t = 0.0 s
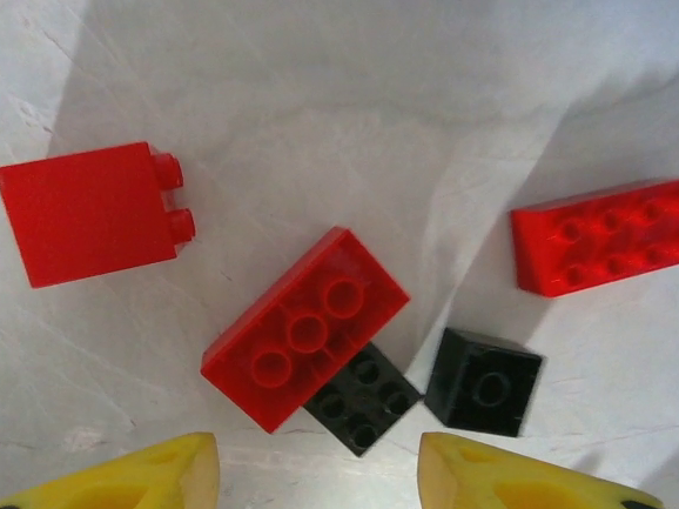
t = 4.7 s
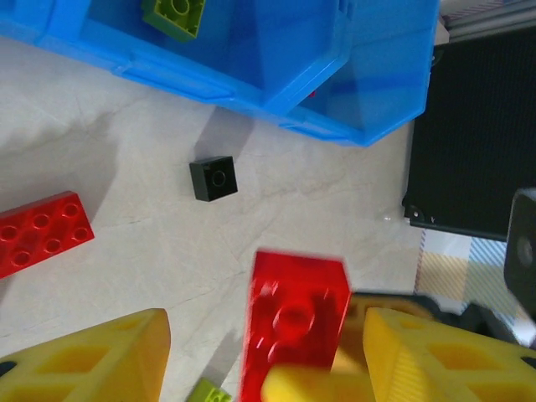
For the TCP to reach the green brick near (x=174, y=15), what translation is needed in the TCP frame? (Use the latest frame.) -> Left: 5.8 cm; up: 8.9 cm; forward: 17.7 cm.
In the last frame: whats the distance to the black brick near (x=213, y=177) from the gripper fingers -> Approx. 18.7 cm.
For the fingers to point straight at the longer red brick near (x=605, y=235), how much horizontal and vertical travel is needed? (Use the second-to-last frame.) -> Right: 10.1 cm; up: 1.7 cm.
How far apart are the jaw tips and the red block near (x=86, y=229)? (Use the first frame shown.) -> Approx. 8.2 cm.
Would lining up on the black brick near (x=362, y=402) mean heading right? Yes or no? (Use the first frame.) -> Yes.
